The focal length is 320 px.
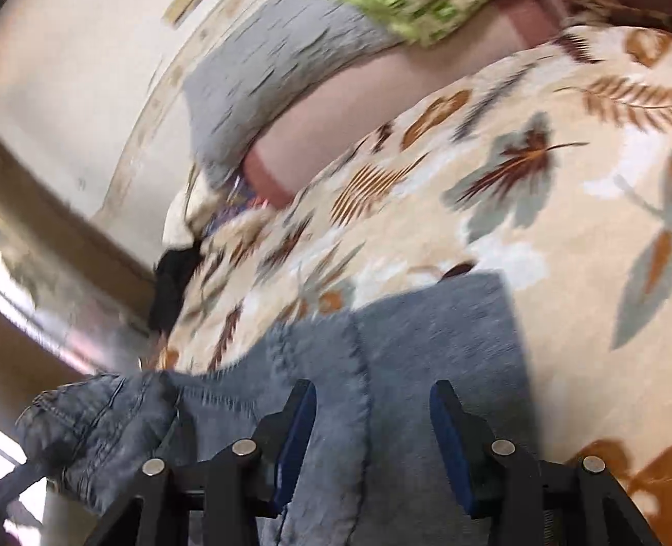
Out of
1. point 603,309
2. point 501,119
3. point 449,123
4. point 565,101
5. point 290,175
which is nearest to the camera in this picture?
point 603,309

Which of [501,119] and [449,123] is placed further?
[449,123]

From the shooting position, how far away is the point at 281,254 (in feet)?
1.72

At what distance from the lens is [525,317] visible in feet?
0.53

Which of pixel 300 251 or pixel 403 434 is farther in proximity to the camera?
pixel 300 251

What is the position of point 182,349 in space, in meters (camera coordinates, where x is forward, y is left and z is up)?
(0.623, 0.343, -0.159)

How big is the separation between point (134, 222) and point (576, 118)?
158.4 centimetres

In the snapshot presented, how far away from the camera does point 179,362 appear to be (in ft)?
1.95

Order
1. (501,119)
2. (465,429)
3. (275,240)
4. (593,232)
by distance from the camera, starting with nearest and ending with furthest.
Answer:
(465,429) → (593,232) → (501,119) → (275,240)

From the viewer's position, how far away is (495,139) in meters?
0.29

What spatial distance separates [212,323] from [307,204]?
28.9cm

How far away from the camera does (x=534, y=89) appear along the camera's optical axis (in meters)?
0.29

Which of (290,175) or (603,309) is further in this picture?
(290,175)

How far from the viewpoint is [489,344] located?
158 millimetres

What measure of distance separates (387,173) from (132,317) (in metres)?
1.29

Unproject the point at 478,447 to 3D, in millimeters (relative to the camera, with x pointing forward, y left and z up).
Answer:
(70, -38, -47)

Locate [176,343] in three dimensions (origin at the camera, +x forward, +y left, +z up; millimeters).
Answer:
(643, 367, -150)

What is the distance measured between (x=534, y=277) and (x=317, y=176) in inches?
22.90

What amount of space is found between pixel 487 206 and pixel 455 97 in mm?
333

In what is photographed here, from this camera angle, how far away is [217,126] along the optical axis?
2.198ft

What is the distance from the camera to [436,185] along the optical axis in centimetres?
31.9

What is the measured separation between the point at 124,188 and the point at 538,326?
4.940ft

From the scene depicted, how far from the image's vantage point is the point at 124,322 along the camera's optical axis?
1.16 meters
